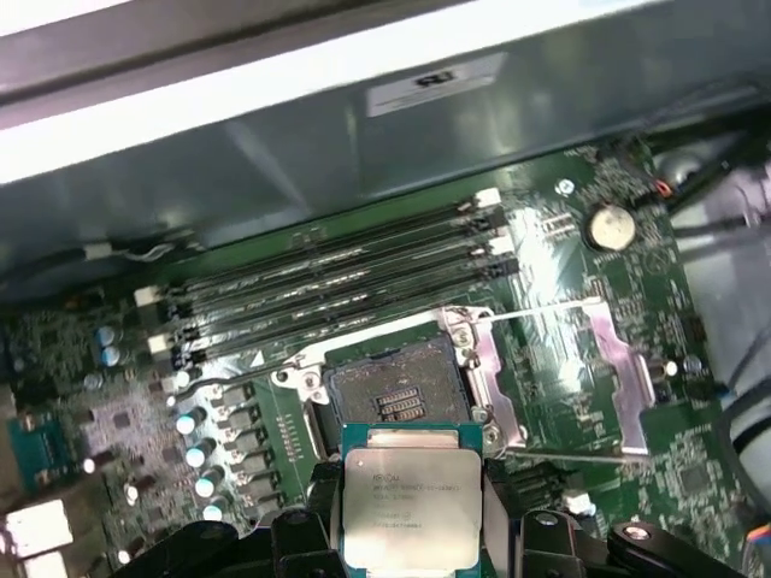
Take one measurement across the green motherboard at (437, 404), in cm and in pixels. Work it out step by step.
Real size ≈ 28.1 cm
Edge pixels: (104, 478), (706, 346)
Size in the image = √((706 - 104)² + (478 - 346)²) = 616 px
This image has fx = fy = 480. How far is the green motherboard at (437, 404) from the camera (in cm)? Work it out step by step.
Depth = focal length · real size / size in the image = 480 · 28.1 / 616 = 21.9 cm
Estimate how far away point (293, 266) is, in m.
0.212
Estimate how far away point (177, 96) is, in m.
0.064
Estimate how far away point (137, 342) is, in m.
0.212
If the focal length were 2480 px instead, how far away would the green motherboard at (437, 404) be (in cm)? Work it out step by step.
Depth = focal length · real size / size in the image = 2480 · 28.1 / 616 = 113.1 cm
